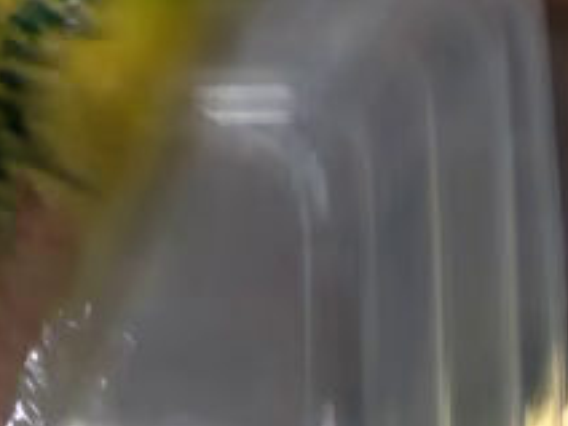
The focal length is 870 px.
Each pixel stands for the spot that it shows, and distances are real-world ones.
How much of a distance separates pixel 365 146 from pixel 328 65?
2.5 cm

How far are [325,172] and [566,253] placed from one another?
2.70 inches

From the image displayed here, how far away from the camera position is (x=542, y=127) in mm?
254

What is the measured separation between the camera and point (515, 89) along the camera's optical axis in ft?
0.832

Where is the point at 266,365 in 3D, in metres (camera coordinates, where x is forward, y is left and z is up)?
(0.234, 0.005, -0.040)

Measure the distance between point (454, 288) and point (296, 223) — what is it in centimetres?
4.6

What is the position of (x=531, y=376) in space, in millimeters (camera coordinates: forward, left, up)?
(248, -64, -44)

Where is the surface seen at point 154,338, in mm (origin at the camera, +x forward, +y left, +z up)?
(232, 35, -34)

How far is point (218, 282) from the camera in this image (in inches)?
9.28

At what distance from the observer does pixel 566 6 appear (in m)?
0.259

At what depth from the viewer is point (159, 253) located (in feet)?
0.772

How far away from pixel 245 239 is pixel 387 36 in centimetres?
6.9

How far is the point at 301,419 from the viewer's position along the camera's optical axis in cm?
23.3

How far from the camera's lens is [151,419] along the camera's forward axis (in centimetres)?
23.0

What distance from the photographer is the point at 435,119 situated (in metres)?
0.249

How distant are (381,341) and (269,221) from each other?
0.043 m

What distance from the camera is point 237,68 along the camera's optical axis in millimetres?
244
